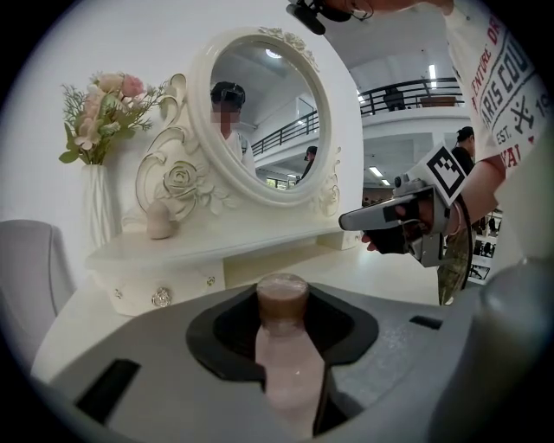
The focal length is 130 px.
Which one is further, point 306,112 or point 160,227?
point 306,112

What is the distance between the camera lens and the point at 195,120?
0.193m

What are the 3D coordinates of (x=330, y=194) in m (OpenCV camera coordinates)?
(0.218, -0.109, 0.519)

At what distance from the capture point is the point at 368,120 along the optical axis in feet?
6.927

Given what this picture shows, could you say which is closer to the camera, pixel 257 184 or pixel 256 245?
pixel 256 245

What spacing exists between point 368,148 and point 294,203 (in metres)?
3.959

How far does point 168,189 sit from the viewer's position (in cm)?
19.1

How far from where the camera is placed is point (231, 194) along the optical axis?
0.279 metres

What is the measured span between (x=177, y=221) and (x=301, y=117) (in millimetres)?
4443

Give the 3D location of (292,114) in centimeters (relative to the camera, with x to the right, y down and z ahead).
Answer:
(43.1, -322.5, 333.0)

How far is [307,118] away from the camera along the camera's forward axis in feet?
10.522

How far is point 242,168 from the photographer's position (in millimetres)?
275

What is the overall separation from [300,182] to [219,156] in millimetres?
291

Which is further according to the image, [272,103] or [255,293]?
[272,103]

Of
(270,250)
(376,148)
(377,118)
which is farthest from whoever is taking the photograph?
(376,148)

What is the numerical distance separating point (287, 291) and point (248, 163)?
32.0 centimetres

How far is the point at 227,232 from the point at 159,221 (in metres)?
0.142

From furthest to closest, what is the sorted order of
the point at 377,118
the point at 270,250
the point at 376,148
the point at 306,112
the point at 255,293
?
1. the point at 306,112
2. the point at 376,148
3. the point at 377,118
4. the point at 270,250
5. the point at 255,293

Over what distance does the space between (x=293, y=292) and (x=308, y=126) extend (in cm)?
431.3

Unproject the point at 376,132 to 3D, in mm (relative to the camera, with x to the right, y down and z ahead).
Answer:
(2125, -1885, 2092)

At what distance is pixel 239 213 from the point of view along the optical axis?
29.8 cm

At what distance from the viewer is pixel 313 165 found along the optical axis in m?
0.481

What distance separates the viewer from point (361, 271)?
293mm
